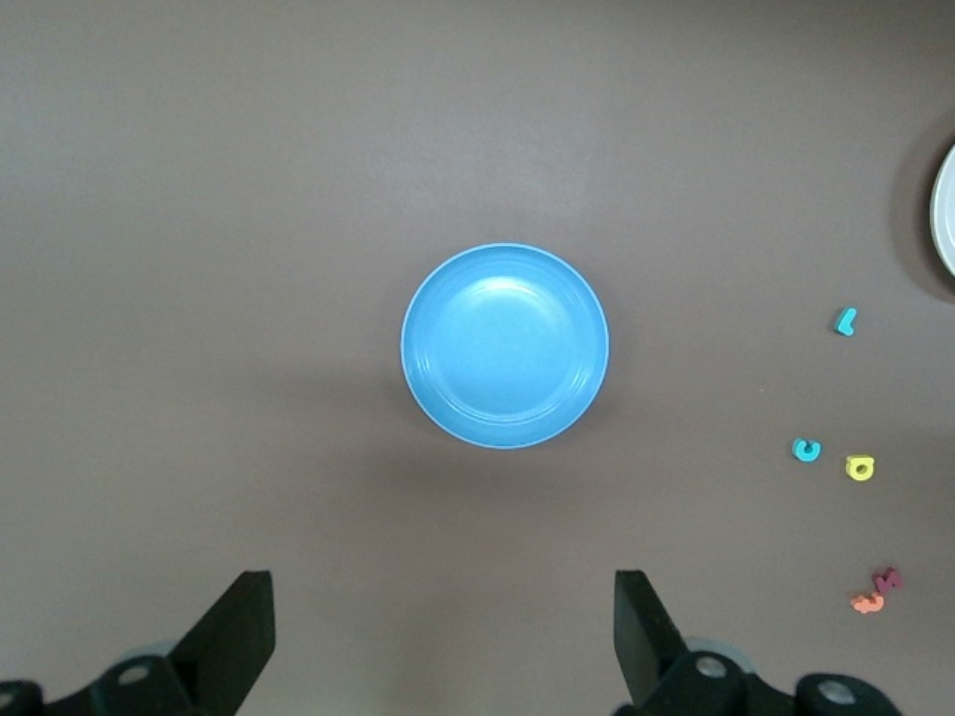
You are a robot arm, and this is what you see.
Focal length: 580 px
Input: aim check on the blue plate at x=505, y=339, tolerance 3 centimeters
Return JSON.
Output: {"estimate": false}
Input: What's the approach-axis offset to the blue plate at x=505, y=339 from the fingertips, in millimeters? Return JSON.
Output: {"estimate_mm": 408}
